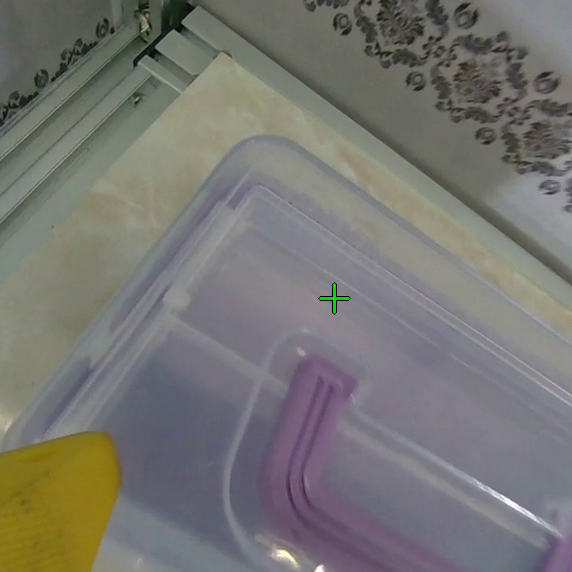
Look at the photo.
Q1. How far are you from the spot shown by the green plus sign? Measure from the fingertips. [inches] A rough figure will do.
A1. 8

